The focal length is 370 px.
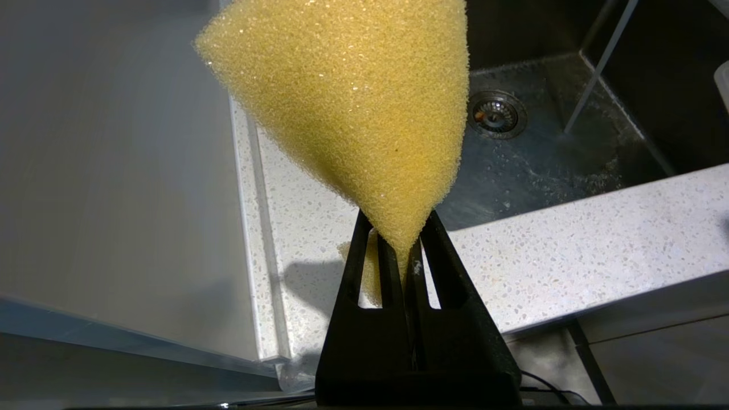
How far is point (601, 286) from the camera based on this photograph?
1.075 feet

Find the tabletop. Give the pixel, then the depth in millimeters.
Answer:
(569, 251), 343 millimeters

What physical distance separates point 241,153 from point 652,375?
101.8cm

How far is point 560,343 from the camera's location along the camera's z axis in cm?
113.0

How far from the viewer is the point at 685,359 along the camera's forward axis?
2.435 feet

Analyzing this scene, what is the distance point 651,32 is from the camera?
2.023 feet

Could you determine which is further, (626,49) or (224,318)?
(626,49)

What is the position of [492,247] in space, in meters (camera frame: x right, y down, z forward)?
(0.120, 0.037, 0.344)

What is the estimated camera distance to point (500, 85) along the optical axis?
73.0 cm

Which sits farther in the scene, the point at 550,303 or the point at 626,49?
the point at 626,49

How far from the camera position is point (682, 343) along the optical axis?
2.413 ft

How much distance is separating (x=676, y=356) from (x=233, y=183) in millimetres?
947

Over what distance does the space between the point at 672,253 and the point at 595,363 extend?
86.7cm

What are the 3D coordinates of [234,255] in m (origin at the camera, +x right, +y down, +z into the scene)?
(-0.093, 0.034, 0.265)

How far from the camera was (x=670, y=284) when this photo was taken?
1.079 feet

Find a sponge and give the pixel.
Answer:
(353, 97)

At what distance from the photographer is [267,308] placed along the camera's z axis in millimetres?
287

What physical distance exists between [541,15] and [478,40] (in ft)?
0.396
